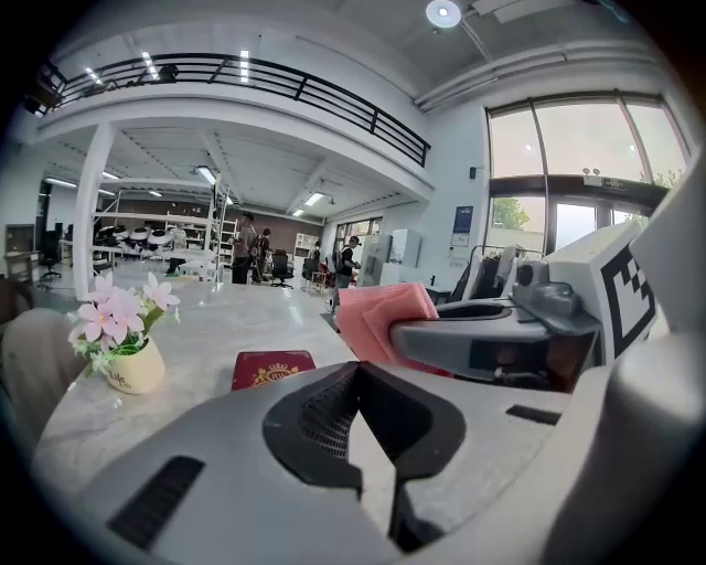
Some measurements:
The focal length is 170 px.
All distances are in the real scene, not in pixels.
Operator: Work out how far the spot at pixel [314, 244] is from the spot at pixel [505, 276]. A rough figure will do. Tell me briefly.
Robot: roughly 5.0 m
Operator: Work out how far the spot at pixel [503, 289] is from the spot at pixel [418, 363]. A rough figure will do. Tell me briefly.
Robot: roughly 2.3 m
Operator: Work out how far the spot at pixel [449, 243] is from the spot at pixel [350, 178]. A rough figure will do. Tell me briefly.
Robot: roughly 2.3 m
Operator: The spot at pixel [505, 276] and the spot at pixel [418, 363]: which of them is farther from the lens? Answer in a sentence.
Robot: I'd go with the spot at pixel [505, 276].
